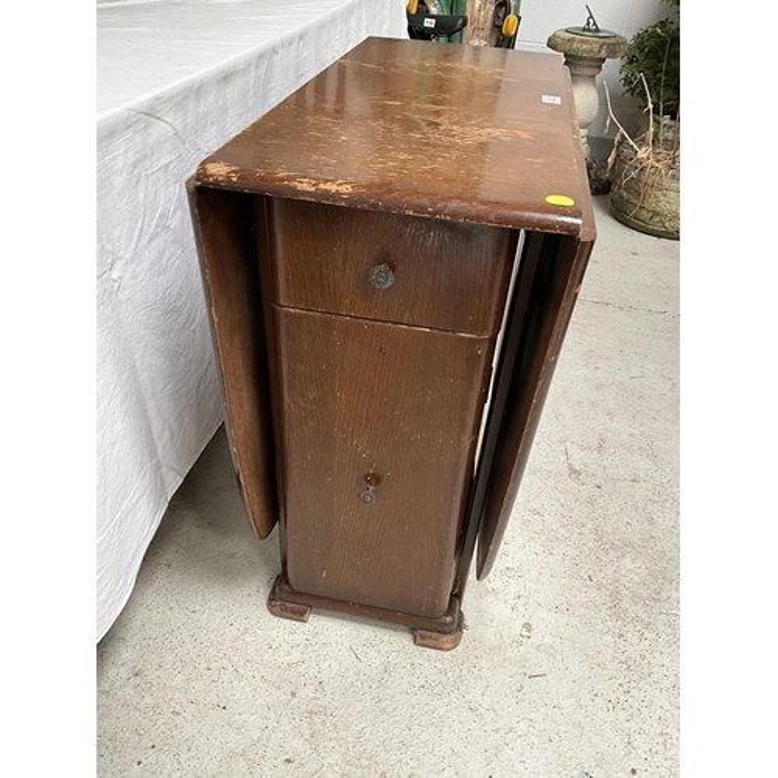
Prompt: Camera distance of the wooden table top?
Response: 1.23 meters

